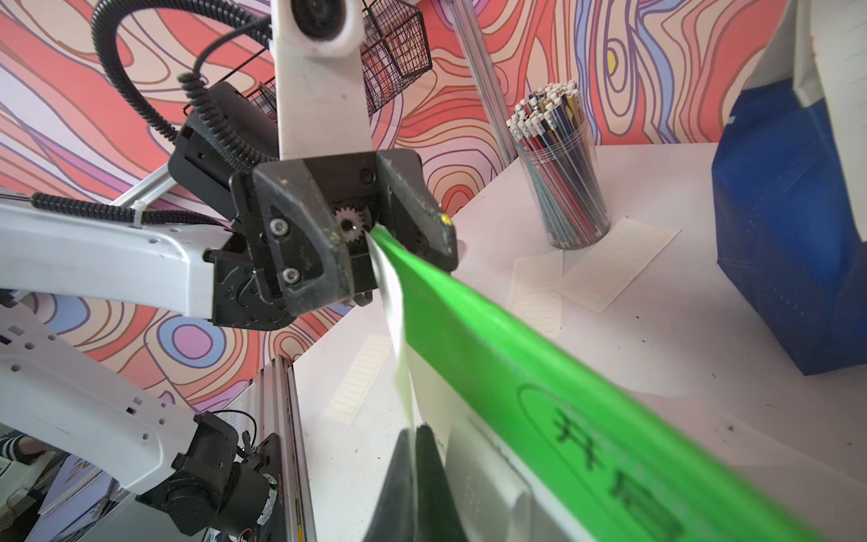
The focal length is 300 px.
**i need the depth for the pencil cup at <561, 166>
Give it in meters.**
About 0.364 m

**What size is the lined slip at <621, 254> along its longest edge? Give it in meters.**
About 0.139 m

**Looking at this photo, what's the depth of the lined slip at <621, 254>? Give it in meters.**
About 0.384 m

